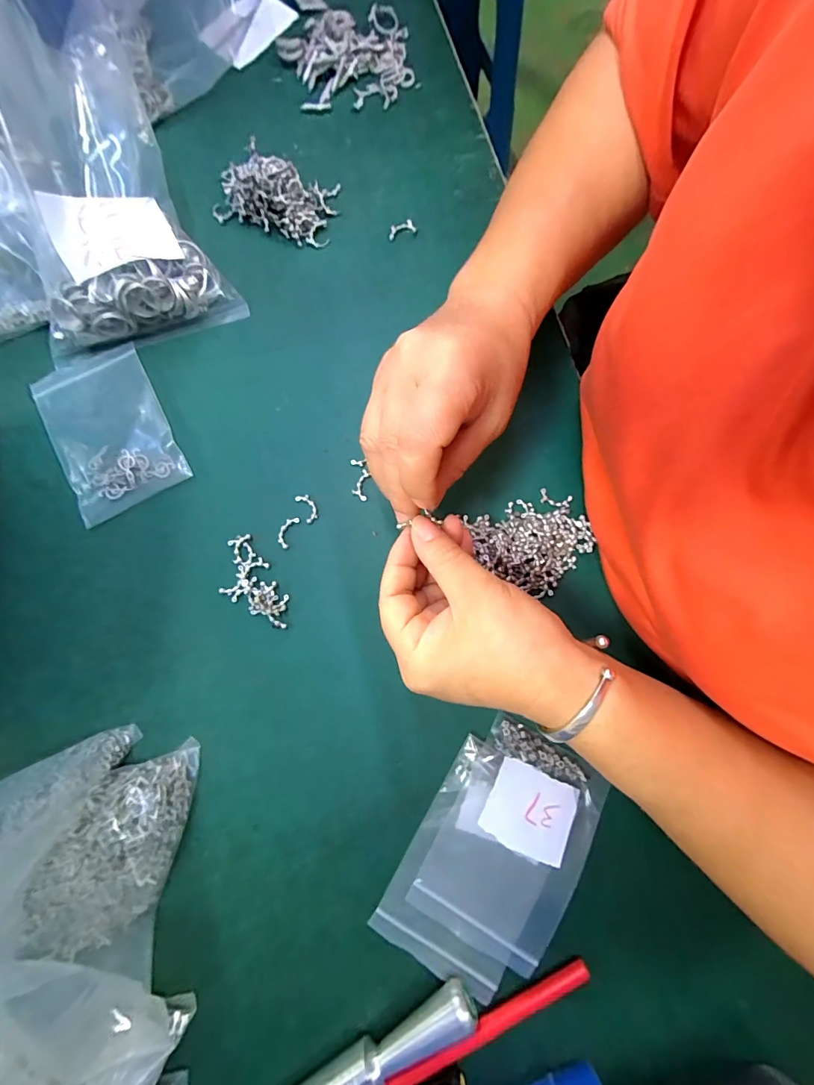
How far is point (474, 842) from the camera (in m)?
0.25
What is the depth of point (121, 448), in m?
0.30
